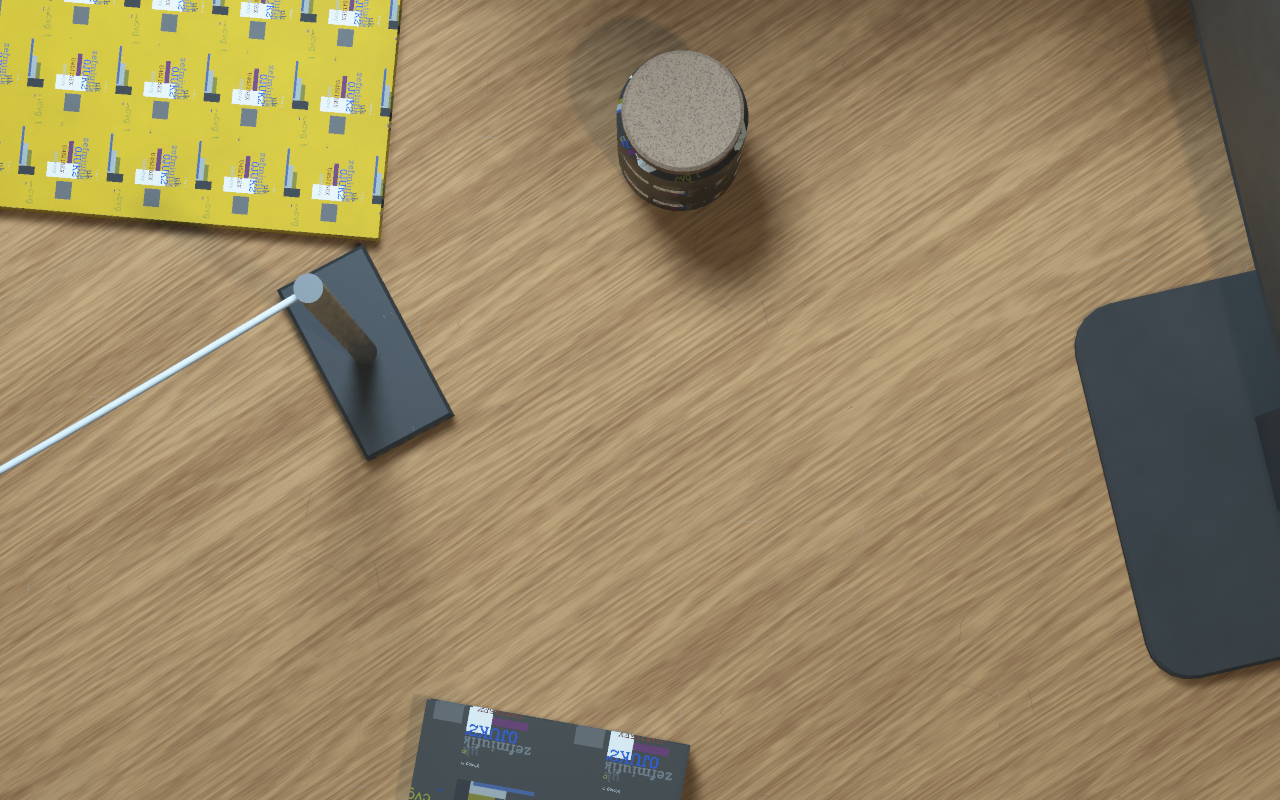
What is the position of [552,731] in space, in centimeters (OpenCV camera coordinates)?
(-4.9, 18.6, 177.2)

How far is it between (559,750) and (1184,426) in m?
0.401

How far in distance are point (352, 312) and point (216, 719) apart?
0.803ft

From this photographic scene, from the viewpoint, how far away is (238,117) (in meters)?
1.818

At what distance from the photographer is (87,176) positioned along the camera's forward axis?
1.815 meters

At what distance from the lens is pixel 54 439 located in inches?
60.60

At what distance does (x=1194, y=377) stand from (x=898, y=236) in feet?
0.615

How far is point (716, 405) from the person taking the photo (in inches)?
71.65

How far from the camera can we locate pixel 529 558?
1813mm

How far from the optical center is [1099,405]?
5.938ft

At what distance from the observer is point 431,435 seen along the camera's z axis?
1819 millimetres

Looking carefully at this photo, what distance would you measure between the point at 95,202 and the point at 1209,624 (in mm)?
680

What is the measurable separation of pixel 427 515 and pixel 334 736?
13.7cm

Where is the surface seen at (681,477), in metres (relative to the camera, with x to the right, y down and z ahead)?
(0.024, 0.044, 1.817)

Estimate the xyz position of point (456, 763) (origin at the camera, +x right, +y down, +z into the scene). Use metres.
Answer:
(-0.103, 0.203, 1.770)

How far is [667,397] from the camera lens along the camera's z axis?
182.0 centimetres

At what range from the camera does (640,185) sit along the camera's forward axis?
70.05 inches

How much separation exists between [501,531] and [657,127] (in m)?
0.267
